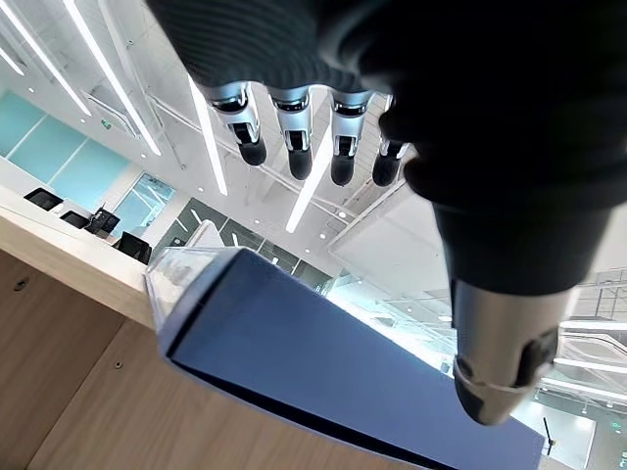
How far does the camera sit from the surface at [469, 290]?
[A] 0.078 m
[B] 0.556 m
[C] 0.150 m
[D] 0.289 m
A
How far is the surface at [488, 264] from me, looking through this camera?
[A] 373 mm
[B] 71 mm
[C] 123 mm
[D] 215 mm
B
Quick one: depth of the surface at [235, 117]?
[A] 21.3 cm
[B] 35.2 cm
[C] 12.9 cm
C
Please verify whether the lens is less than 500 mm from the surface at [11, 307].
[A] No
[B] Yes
B
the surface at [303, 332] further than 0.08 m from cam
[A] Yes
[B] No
A
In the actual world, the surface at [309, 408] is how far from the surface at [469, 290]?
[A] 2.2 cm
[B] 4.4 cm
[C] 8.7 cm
C
